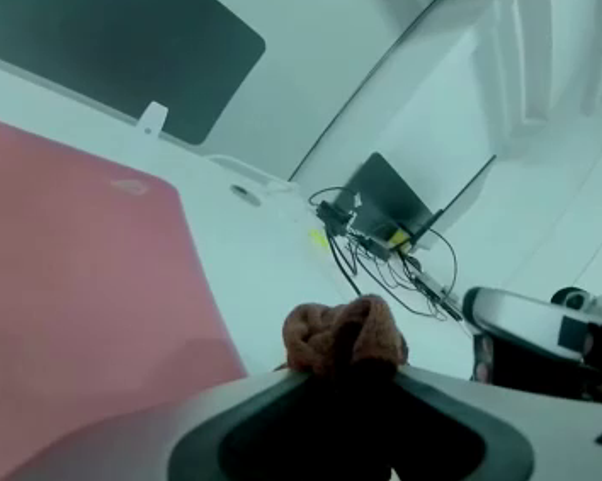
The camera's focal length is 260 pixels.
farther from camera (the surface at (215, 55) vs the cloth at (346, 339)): the surface at (215, 55)
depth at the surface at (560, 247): 103 cm
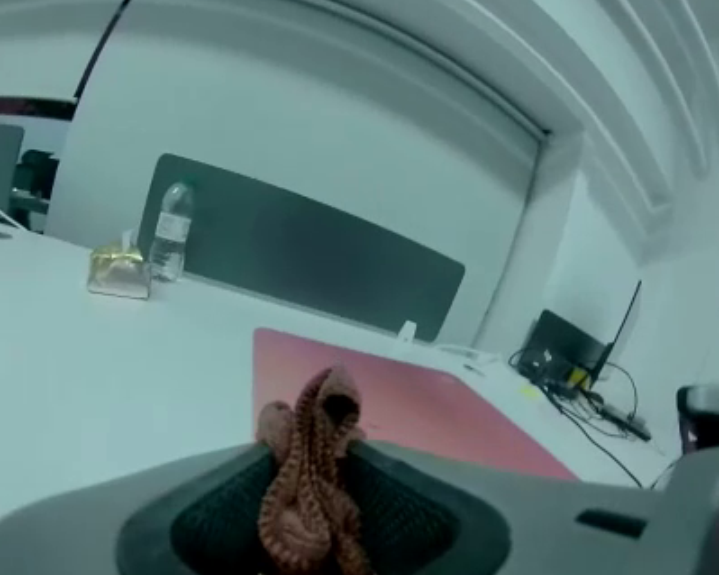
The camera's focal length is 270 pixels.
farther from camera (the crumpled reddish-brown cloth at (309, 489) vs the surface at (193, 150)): the surface at (193, 150)
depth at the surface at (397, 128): 90 cm
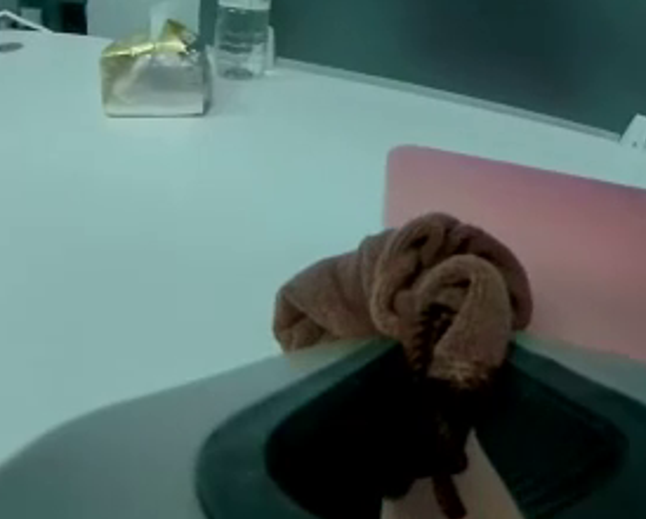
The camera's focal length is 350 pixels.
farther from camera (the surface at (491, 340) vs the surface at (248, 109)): the surface at (248, 109)
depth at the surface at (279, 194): 25 cm
